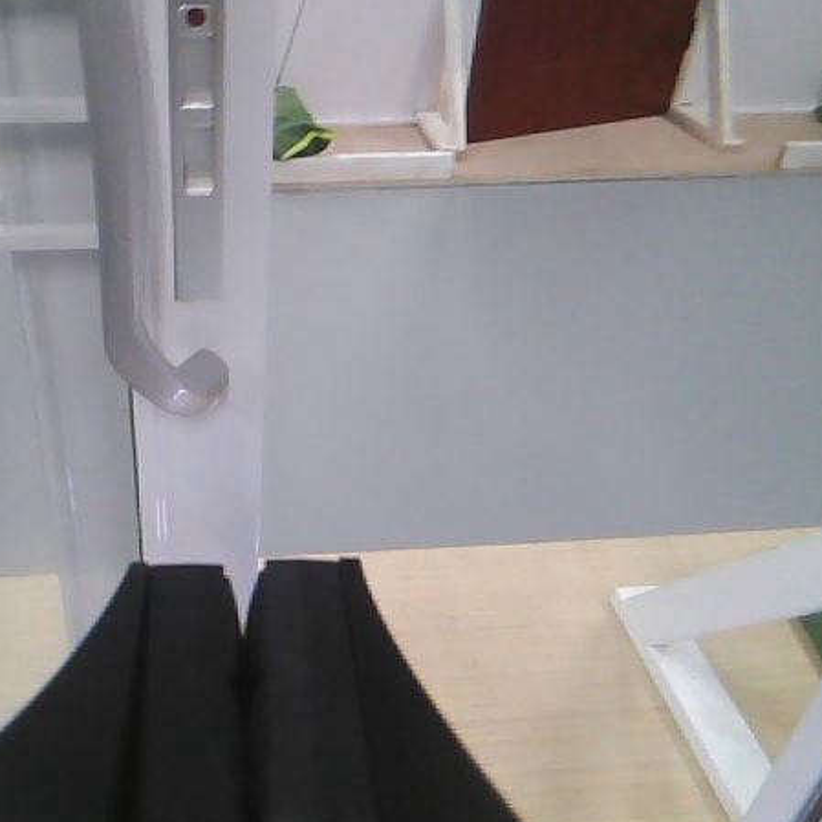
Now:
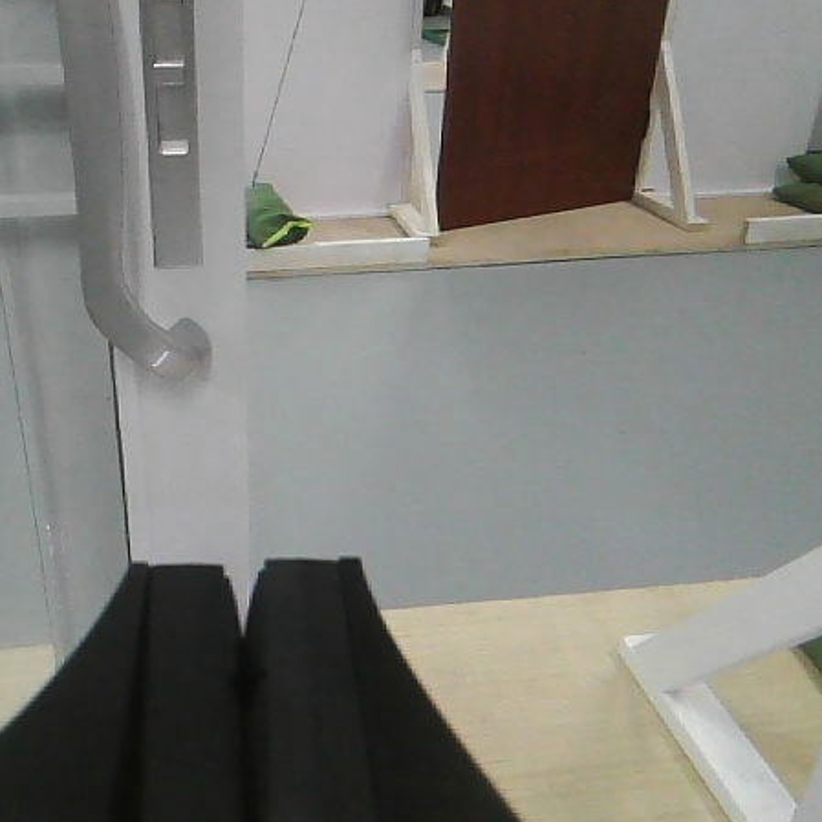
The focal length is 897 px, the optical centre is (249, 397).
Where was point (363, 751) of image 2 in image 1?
on the gripper
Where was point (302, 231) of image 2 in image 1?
[324, 142]
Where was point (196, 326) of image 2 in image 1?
[215, 357]
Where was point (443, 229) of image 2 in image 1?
[471, 142]
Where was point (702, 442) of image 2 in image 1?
[714, 384]
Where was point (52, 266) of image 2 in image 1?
[71, 285]
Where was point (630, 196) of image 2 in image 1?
[666, 111]
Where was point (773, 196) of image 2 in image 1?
[815, 116]
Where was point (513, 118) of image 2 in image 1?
[552, 24]
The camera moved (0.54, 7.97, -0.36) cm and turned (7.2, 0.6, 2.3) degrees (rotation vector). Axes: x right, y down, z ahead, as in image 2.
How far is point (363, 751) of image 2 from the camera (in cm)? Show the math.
Match in image 1: it moves with the camera, so can't triangulate
Depth ≈ 7.8 cm
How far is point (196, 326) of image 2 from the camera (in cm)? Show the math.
Match in image 1: (215, 357)
Lens distortion: small
With the camera's turn undone = (215, 357) rotated by (-7.2, -0.6, -2.3) degrees = (206, 471)
Parallax in y = 471 − 326 = 145 px
Pixels from centre = 471 − 397 = 74 px
Depth = (focal length × move down − pixels from centre × move ahead) / parallax = (897 × 7.97 − 74 × (-0.36)) / 145 = (7149.09 − (-26.64)) / 145 = 7175.73 / 145 = 49.5 cm
